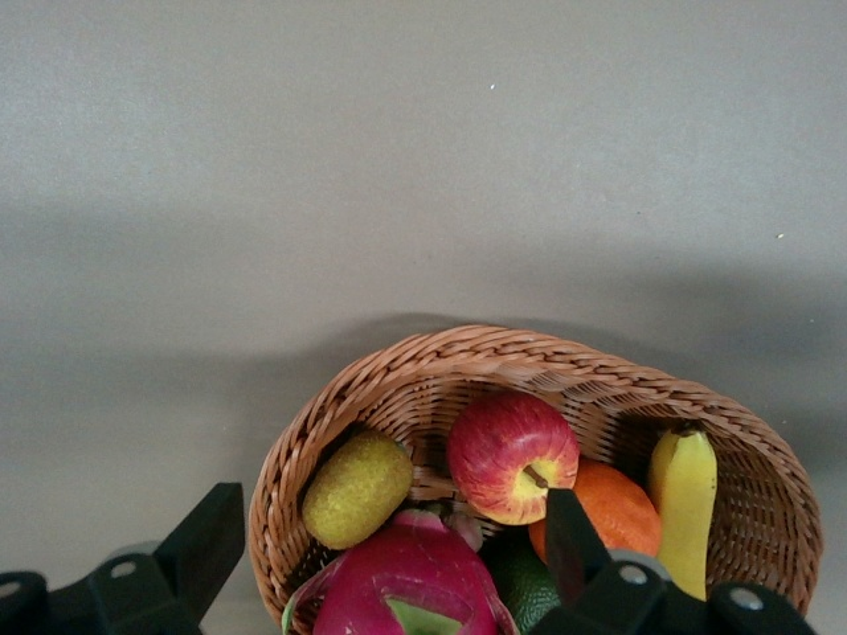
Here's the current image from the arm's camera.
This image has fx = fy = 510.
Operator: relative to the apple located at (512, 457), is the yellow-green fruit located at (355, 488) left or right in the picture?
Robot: Left
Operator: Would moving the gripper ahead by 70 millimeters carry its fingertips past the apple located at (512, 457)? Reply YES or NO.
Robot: NO
